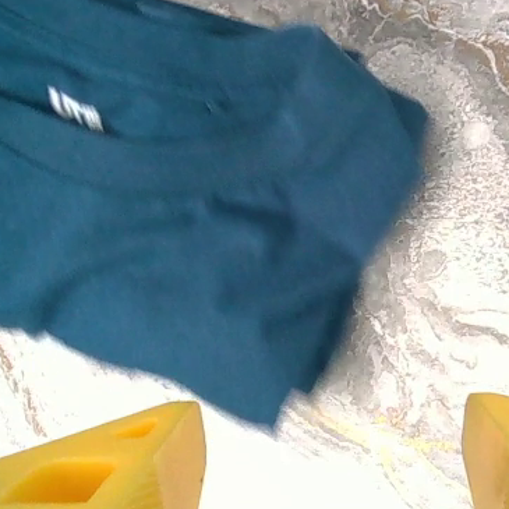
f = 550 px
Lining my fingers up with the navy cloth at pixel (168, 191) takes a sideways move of 0.06 m left.
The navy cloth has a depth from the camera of 0.21 m.
